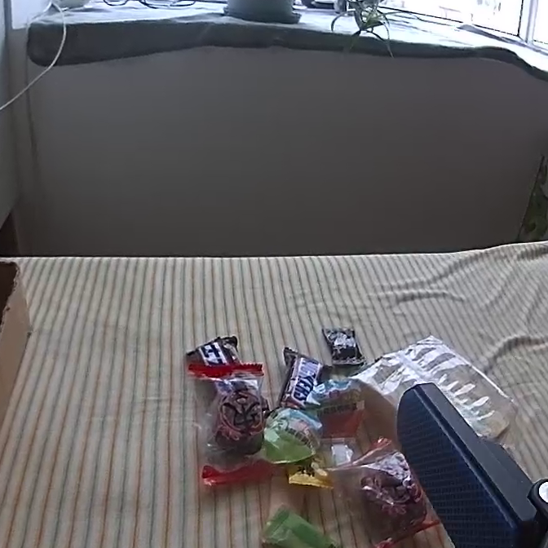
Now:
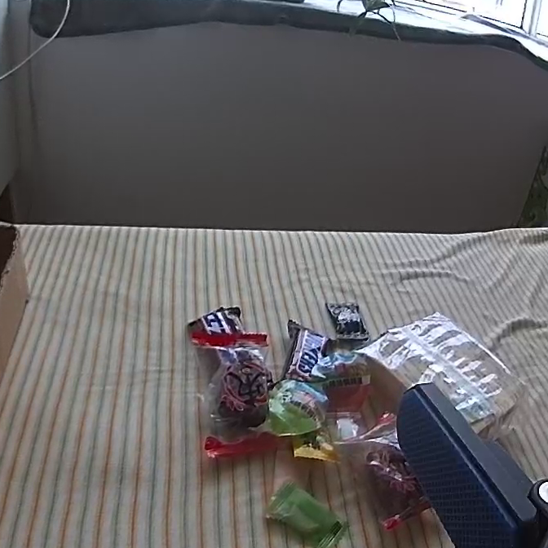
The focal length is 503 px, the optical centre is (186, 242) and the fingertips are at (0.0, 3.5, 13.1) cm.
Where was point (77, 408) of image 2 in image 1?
[79, 438]
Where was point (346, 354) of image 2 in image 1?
[341, 380]
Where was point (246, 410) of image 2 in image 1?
[242, 439]
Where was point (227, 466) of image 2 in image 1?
[224, 494]
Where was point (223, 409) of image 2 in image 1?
[219, 439]
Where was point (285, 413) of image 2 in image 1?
[279, 441]
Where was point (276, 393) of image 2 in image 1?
[271, 421]
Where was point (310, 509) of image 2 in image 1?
[305, 533]
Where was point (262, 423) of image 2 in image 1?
[258, 451]
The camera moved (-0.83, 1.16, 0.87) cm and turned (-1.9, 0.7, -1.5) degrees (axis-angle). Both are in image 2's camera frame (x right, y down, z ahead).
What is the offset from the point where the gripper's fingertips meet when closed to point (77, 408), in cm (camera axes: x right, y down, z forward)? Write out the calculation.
Same point in image 1: (79, 438)
Lens distortion: too large to triangulate
Estimated depth ≈ 30.8 cm
Right of the camera ≈ -7.1 cm
Down from the camera ≈ 10.7 cm
Offset = (right, down, depth) - fingertips = (-7.1, 10.7, 30.8) - (0.0, 3.5, 13.1) = (-7.1, 7.2, 17.7) cm
Is that point where the fingertips would close? no
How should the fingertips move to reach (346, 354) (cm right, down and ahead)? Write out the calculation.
Same point in image 1: (341, 380)
Lens distortion: significant, but it mostly cancels in the depth
Corrected for the turn = (341, 380) rotated by (1.9, -0.7, 1.5) degrees = (330, 366)
Shift in x = 330 - 346 = -16 px
Pixels from centre = 330 - 186 = 144 px
Depth = (focal length * move right - pixels from centre * move ahead) / shift = (503 * (-0.83) - 144 * 0.87) / (-16) = (-417.49 - 125.28) / (-16) = -542.77 / (-16) = 33.9 cm
Right of the camera ≈ 11.3 cm
Down from the camera ≈ 8.0 cm
Offset = (right, down, depth) - fingertips = (11.3, 8.0, 33.9) - (0.0, 3.5, 13.1) = (11.3, 4.5, 20.8) cm
Is that point where the fingertips would close? no
